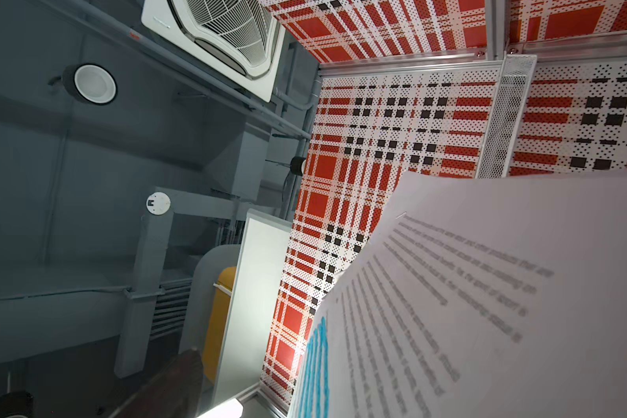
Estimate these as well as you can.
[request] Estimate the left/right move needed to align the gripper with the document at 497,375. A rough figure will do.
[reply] 3 centimeters right or so.
